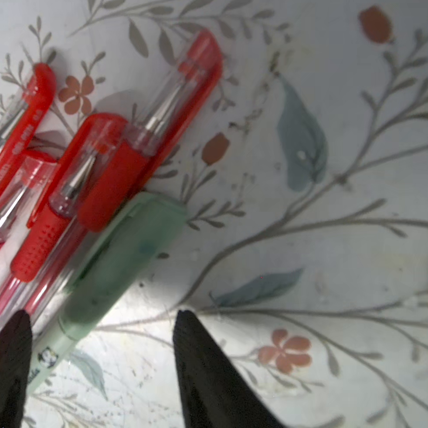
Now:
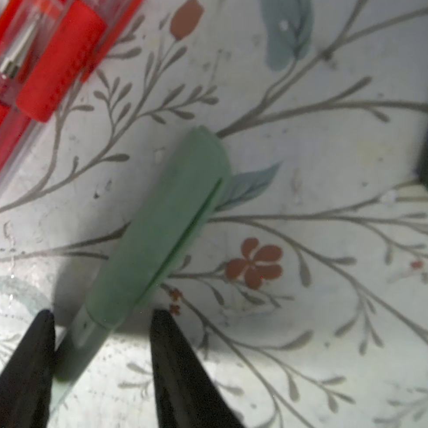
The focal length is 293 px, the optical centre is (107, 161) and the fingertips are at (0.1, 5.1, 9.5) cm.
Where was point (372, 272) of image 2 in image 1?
[400, 368]
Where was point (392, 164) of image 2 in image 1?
[412, 273]
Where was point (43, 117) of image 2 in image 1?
[97, 229]
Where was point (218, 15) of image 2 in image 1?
[242, 147]
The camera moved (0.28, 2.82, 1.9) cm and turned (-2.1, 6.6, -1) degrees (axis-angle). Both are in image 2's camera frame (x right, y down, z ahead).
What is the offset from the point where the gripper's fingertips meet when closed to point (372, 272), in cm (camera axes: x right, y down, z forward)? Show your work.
In image 1: (400, 368)
Lens distortion: small, but non-square pixels can throw off triangulation
Depth by eye ≈ 8.4 cm
Right of the camera ≈ 7.7 cm
Down from the camera ≈ 3.0 cm
Offset = (right, down, depth) - fingertips = (7.7, 3.0, 8.4) - (0.1, 5.1, 9.5) = (7.6, -2.1, -1.1) cm
Would closing now pinch that exact spot? no
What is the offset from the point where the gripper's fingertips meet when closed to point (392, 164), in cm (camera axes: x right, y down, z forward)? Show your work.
In image 1: (412, 273)
Lens distortion: small, but non-square pixels can throw off triangulation
Depth by eye ≈ 7.8 cm
Right of the camera = (x - centre x) * depth / focal length = (392 - 107) * 7.8 / 293 = 7.6 cm
Down from the camera = (y - centre y) * depth / focal length = (164 - 161) * 7.8 / 293 = 0.1 cm
Offset = (right, down, depth) - fingertips = (7.6, 0.1, 7.8) - (0.1, 5.1, 9.5) = (7.5, -5.0, -1.7) cm
Would closing now pinch that exact spot? no
